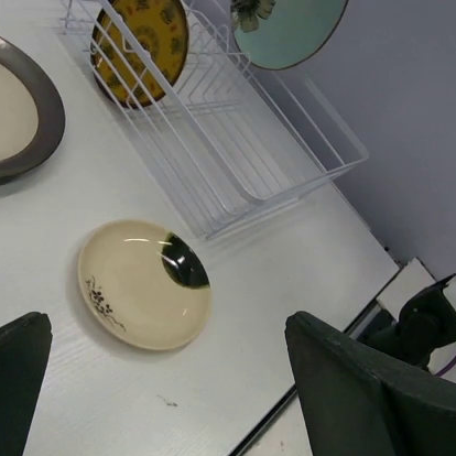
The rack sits 71.6 cm from the camera.
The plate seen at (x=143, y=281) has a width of 15.1 cm.
